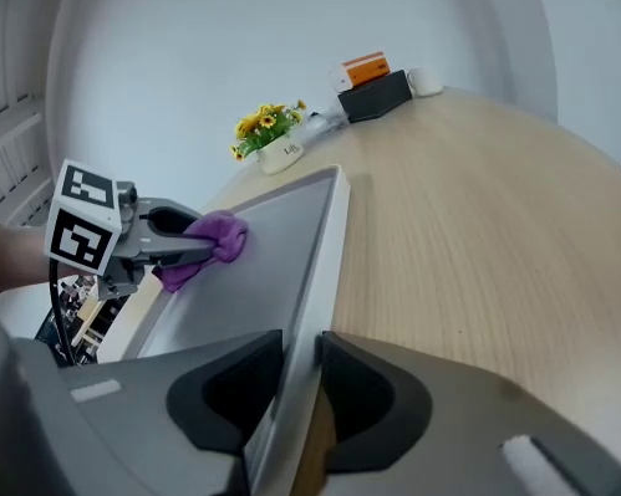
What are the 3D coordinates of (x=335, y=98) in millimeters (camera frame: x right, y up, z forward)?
(99, 580, 610)

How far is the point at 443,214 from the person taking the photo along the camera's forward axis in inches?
5.58

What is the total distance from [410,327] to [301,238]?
0.409ft

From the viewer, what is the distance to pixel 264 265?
0.607 feet

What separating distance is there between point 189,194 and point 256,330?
4.390 ft

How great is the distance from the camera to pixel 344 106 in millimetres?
475

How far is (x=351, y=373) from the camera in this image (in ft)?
0.24

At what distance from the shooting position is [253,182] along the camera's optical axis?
1.812ft

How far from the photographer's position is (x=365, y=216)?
7.46 inches

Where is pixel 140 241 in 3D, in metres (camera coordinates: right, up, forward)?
(-0.179, 0.006, 0.156)

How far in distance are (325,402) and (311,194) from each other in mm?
220

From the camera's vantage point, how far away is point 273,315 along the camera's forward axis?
0.14 m

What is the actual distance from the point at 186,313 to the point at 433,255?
0.798 ft

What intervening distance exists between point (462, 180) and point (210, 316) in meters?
0.28

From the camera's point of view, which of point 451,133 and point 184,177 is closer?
point 451,133

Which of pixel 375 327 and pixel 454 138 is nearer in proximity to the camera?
pixel 375 327

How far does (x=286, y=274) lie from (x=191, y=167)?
120.0cm

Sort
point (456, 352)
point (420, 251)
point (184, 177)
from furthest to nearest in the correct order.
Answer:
1. point (184, 177)
2. point (420, 251)
3. point (456, 352)

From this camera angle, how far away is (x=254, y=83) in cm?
60.9

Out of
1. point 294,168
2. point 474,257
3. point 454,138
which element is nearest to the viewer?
point 474,257

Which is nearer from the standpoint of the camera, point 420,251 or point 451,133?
point 420,251

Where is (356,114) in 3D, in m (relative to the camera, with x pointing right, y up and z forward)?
(0.137, 0.392, 0.475)

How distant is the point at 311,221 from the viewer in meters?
0.20
